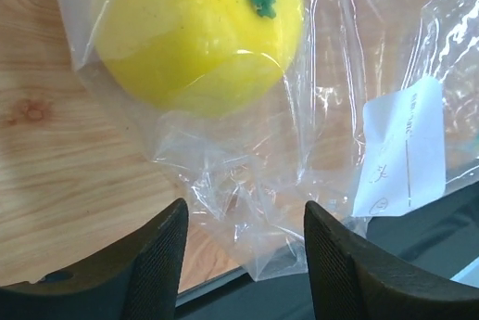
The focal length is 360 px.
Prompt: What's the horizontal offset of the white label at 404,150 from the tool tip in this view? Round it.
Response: Around 0.07 m right.

